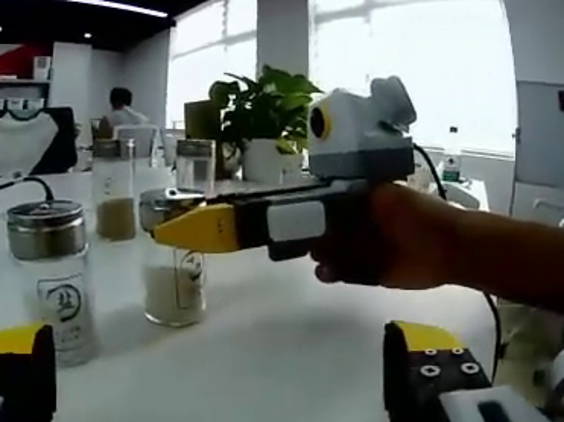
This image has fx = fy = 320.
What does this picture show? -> It shows a hand holding a yellow-tipped gripper device over a white table with glass jars and a plant, in a bright indoor room.
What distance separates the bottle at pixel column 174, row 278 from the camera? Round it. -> 19 cm
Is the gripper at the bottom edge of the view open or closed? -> The gripper is open.
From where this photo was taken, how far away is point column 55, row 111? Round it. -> 93 cm
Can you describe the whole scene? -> Several glass jars with metal lids stand on a white table, near a leafy green plant in a white pot. A hand reaches in from the right holding a device with a yellow tip and a camera-like part on top. Bright windows and a person are in the background.
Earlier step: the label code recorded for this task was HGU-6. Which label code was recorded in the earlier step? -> The recorded label code was HGU-6.
